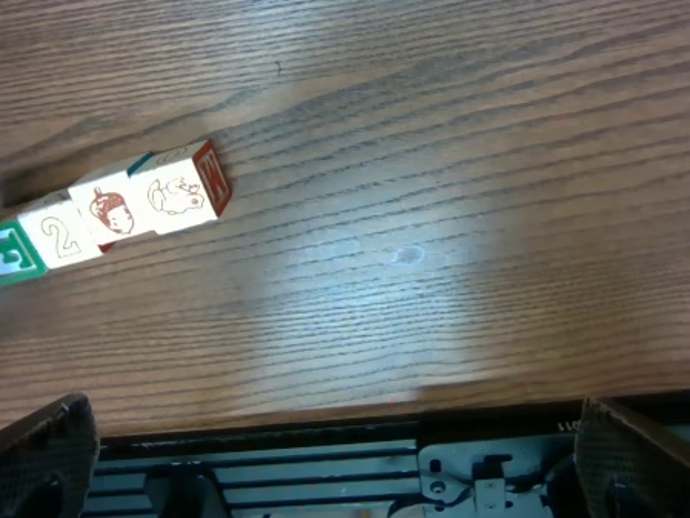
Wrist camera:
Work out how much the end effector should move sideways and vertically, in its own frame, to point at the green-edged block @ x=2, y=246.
Left 15.7 centimeters / down 2.9 centimeters
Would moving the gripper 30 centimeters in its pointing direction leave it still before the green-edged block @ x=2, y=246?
Nope
